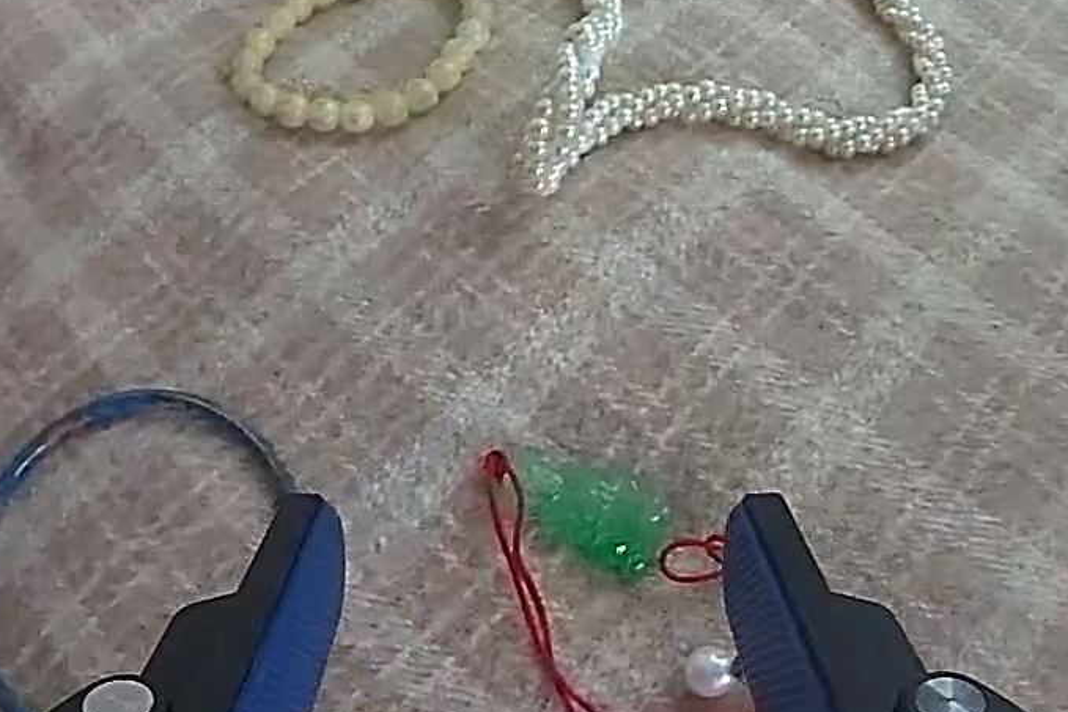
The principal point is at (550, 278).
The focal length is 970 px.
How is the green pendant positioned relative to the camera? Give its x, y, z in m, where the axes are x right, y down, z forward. 0.010, 0.041, 0.156
